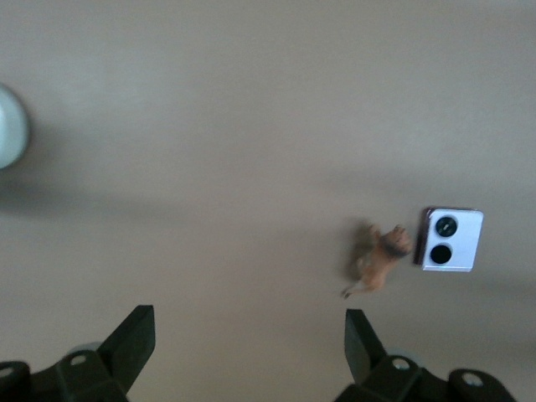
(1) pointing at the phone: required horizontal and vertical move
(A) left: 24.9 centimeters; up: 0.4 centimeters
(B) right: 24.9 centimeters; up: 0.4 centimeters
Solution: B
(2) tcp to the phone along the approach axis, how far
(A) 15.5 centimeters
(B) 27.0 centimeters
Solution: B
